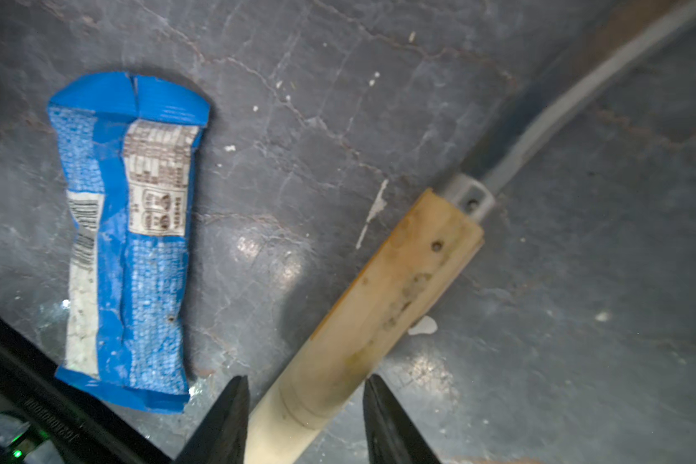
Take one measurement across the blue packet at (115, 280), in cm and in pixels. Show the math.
Real span ≈ 13.3 cm
Edges: (107, 401), (131, 74)
Span in the image = √((131 - 107)² + (401 - 74)²) = 328 px
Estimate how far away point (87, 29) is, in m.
0.11
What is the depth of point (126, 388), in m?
0.13
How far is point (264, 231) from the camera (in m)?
0.11
